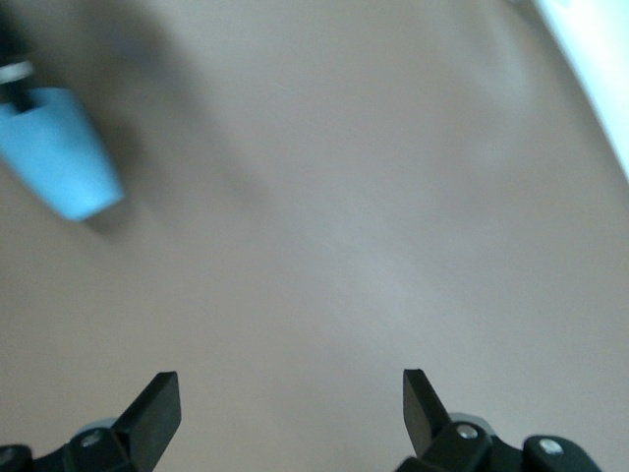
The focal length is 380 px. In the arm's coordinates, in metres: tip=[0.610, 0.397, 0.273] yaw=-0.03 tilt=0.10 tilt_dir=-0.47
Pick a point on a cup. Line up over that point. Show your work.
Cup: pixel (59, 156)
Going straight down, the gripper lands at: (282, 252)
Error right in the image ≈ -0.196 m
Error up in the image ≈ 0.105 m
Image right, in the arm's axes = (cos(yaw), sin(yaw)) = (cos(-0.03), sin(-0.03)) = (1.000, -0.030)
Image up, in the arm's axes = (-sin(yaw), cos(yaw)) = (0.030, 1.000)
Move = error right × image right + error up × image up = -0.196 × (1.000, -0.030) + 0.105 × (0.030, 1.000) = (-0.193, 0.111) m
Target = tip + move = (0.610, 0.397) + (-0.193, 0.111) = (0.417, 0.508) m
Length of the move = √((-0.193)² + 0.111²) = 0.223 m
Already lined up (within 0.02 m)? 0.223 ≥ 0.02, so no
